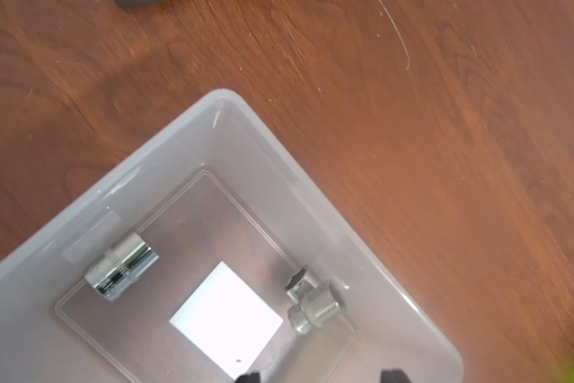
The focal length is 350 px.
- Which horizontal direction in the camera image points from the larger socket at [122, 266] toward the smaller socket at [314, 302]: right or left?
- Right.
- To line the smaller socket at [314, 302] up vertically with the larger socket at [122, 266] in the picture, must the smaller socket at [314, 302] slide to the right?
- No.
